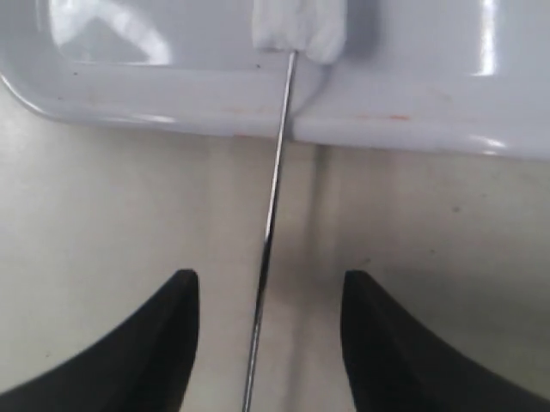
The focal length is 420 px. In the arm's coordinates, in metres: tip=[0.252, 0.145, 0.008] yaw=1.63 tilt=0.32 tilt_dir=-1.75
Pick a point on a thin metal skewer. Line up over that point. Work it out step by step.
Thin metal skewer: pixel (266, 253)
Where the gripper would land: (296, 259)
Offset right in the picture ~ -0.011 m
Offset up in the picture ~ 0.001 m
Picture right, in the arm's axes = (cos(yaw), sin(yaw)) = (cos(1.63), sin(1.63)) = (-0.059, 0.998)
Picture up, in the arm's axes = (-sin(yaw), cos(yaw)) = (-0.998, -0.059)
Move = offset right * picture right + offset up * picture up = -0.011 * (-0.059, 0.998) + 0.001 * (-0.998, -0.059) = (0.000, -0.011) m
Target = tip + move = (0.252, 0.145) + (0.000, -0.011) = (0.252, 0.134) m
Distance to move = sqrt(0.000**2 + (-0.011)**2) = 0.011 m
Already lined up (within 0.02 m)? 0.011 < 0.02, so yes
